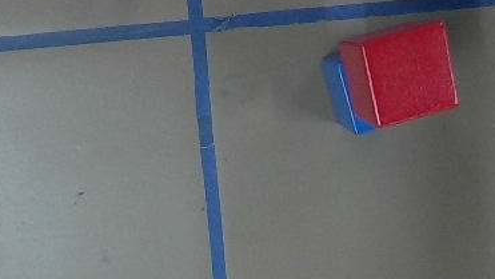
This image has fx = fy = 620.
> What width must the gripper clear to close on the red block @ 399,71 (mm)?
58 millimeters
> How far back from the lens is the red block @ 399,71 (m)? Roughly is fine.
0.35 meters
